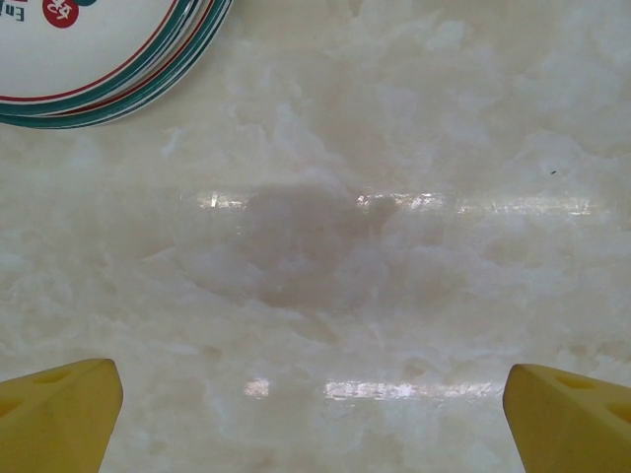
axial distance tip to the top plate at 66,46 (millimeters) ... 130
Hand cam up/down from the tool axis for the top plate at 66,46 ... up
L/R of the top plate at 66,46 w.r.t. gripper ... left
